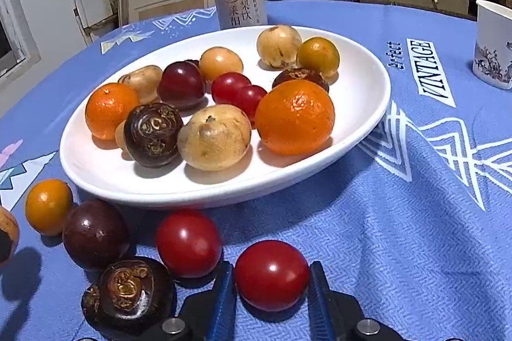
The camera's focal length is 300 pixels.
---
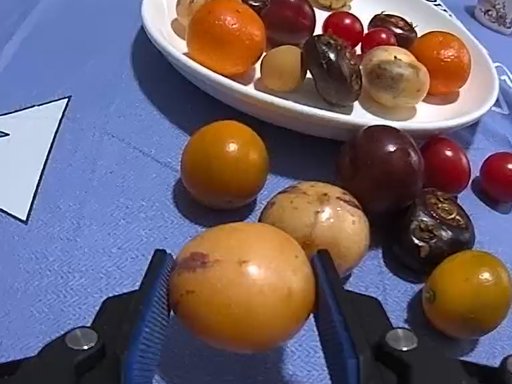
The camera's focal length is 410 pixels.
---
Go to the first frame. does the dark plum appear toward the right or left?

Left

